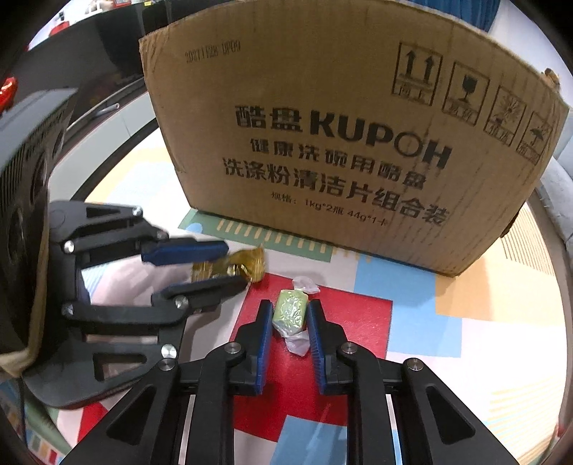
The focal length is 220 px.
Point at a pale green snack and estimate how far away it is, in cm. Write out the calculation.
Pixel: (289, 309)
Edge pixels: (285, 337), (293, 290)
Apparent size = sqrt((293 - 285)^2 + (337 - 290)^2) = 48 px
Physical size: about 2.7 cm
Distance = focal length * physical size / apparent size = 220 * 2.7 / 48 = 12.4 cm
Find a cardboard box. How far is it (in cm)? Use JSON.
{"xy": [376, 126], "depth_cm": 7.5}
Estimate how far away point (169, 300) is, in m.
0.099
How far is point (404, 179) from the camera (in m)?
0.090
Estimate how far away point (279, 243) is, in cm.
16.0
